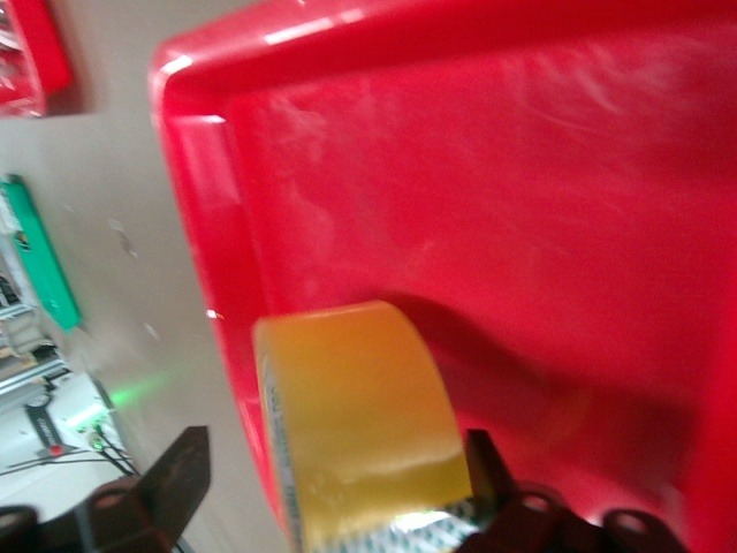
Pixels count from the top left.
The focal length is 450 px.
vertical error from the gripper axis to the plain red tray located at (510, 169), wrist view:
Up 95 mm
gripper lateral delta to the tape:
Right 9 mm
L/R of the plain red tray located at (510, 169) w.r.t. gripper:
Right
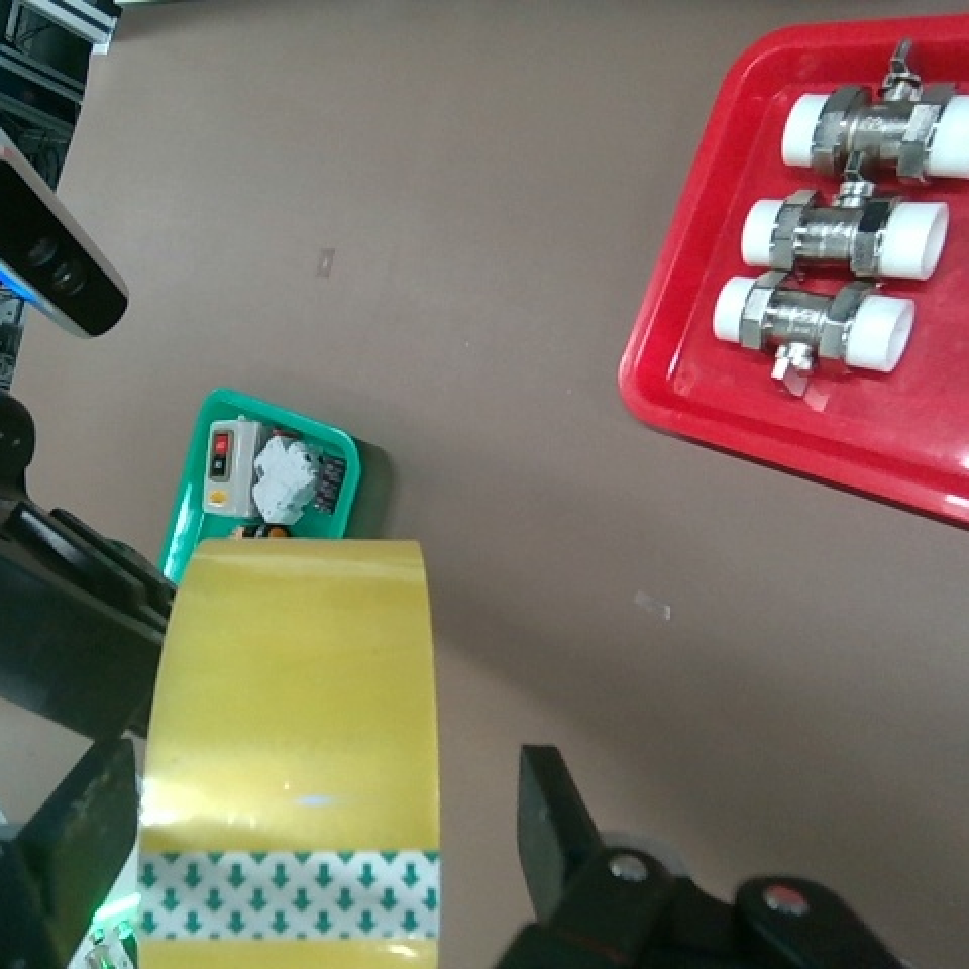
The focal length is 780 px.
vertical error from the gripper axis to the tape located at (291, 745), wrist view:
Up 7 mm
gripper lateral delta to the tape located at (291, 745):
Left 8 mm
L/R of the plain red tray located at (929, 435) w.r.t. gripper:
Right
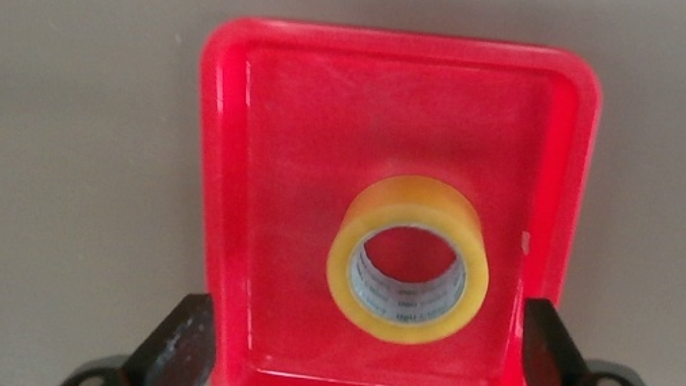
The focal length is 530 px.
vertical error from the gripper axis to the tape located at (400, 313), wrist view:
Down 109 mm
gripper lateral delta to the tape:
Right 7 mm
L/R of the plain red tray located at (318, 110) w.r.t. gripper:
Left
